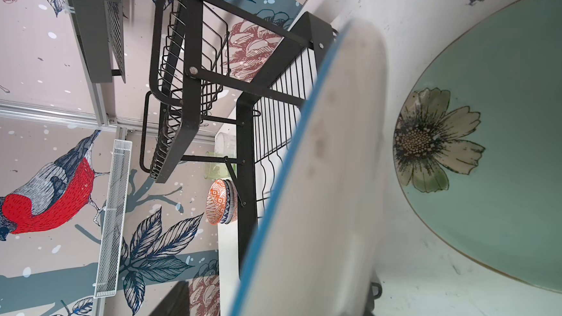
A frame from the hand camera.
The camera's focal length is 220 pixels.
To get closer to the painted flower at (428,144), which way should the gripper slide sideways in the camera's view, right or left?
right
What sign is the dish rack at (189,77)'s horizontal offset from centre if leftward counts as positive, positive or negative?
positive
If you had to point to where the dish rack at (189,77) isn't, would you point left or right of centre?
right
